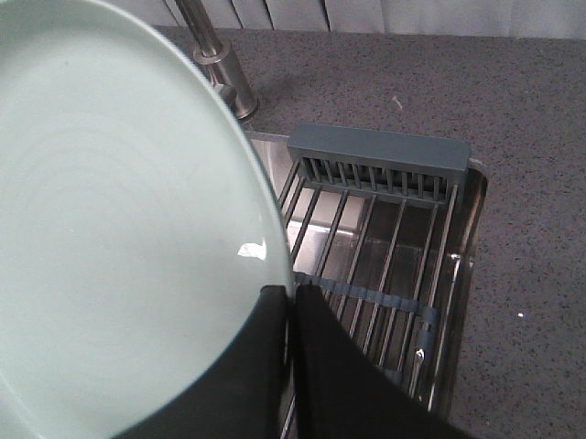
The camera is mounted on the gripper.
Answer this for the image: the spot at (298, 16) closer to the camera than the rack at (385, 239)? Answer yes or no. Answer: No.
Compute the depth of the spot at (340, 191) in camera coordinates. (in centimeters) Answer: Approximately 53.1 cm.
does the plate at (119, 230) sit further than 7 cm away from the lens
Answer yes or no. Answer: Yes.
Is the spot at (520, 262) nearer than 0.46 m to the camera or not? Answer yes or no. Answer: Yes.
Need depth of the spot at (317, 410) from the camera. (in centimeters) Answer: Approximately 6.6 cm.
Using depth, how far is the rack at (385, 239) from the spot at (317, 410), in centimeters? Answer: Approximately 43.3 cm.
